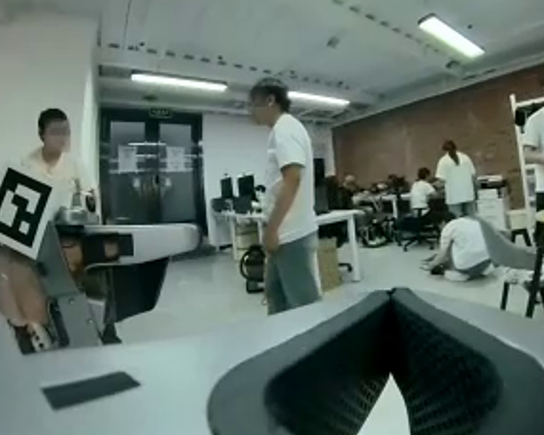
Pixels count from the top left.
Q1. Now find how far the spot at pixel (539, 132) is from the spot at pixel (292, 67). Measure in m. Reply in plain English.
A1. The spot at pixel (292, 67) and the spot at pixel (539, 132) are 3.59 meters apart.

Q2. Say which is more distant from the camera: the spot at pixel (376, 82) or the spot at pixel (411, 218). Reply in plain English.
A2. Between the spot at pixel (376, 82) and the spot at pixel (411, 218), the one lying at greater depth is the spot at pixel (376, 82).

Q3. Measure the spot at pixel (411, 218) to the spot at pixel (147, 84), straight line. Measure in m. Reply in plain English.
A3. The spot at pixel (147, 84) lies at a distance from the spot at pixel (411, 218) of about 4.31 meters.

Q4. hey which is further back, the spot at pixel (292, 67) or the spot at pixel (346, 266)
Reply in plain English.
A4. Of the spot at pixel (292, 67) and the spot at pixel (346, 266), the one sitting further away is the spot at pixel (292, 67).

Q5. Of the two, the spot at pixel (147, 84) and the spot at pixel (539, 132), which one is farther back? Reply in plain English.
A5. From the camera's viewpoint, the farther of the spot at pixel (147, 84) and the spot at pixel (539, 132) is the spot at pixel (147, 84).

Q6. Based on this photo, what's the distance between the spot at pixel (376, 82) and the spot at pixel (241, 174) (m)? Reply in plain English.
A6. The real-world distance between the spot at pixel (376, 82) and the spot at pixel (241, 174) is approximately 3.19 meters.

